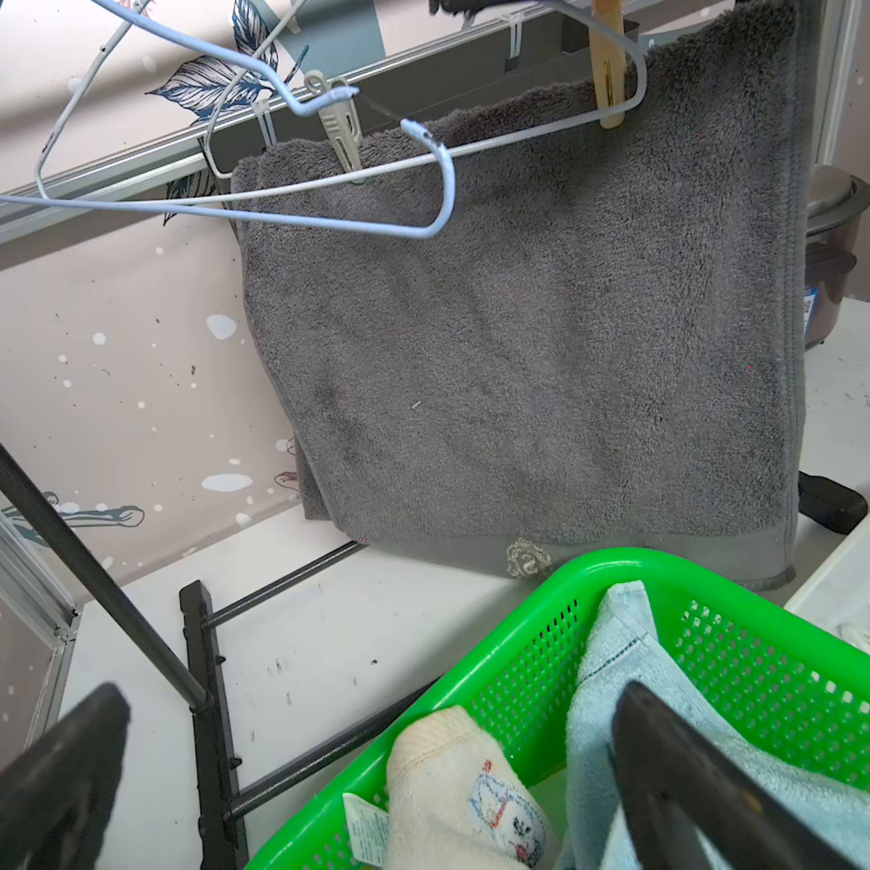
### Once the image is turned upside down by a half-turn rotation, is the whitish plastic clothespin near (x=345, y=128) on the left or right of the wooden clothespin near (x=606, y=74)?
right

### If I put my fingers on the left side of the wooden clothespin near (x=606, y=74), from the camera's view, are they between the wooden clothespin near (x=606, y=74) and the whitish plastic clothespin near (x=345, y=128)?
yes

